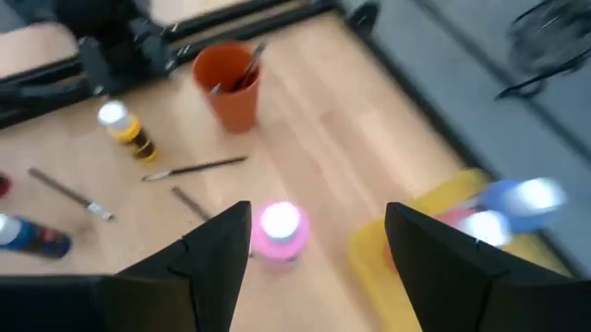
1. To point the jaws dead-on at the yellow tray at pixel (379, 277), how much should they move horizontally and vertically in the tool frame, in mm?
right 92 millimeters and down 202 millimeters
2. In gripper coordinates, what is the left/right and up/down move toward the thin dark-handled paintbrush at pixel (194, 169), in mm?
left 148 millimeters and down 96 millimeters
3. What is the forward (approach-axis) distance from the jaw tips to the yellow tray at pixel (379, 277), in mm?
~197 millimeters
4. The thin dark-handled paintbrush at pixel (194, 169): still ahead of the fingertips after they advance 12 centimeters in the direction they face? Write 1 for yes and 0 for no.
1
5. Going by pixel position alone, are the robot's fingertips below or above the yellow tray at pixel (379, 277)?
above
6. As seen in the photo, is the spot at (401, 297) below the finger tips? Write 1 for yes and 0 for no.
1
